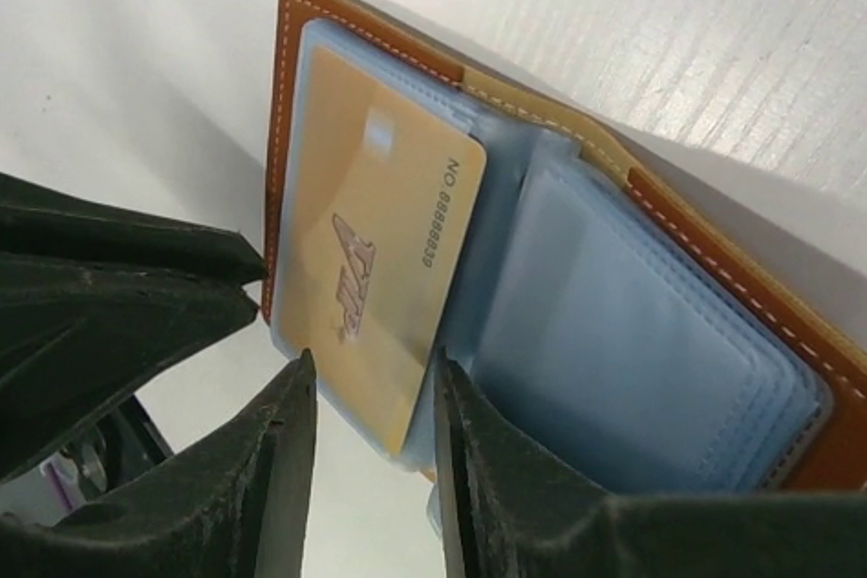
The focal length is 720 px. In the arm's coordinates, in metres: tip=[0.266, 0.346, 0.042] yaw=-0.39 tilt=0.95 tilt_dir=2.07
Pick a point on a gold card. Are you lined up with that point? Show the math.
Gold card: at (385, 176)
Going straight down, the gripper lands at: (415, 358)
Offset right in the picture ~ -0.007 m
Offset up in the picture ~ 0.039 m
Picture right, in the arm's axes = (cos(yaw), sin(yaw)) = (cos(-0.39), sin(-0.39)) = (0.925, -0.380)
Picture up, in the arm's axes = (-sin(yaw), cos(yaw)) = (0.380, 0.925)
Move = offset right * picture right + offset up * picture up = -0.007 * (0.925, -0.380) + 0.039 * (0.380, 0.925) = (0.008, 0.039) m
Goal = tip + move = (0.266, 0.346) + (0.008, 0.039) = (0.274, 0.385) m
Distance to move = sqrt(0.008**2 + 0.039**2) = 0.040 m
Lined up (within 0.02 m)? 0.040 >= 0.02, so no
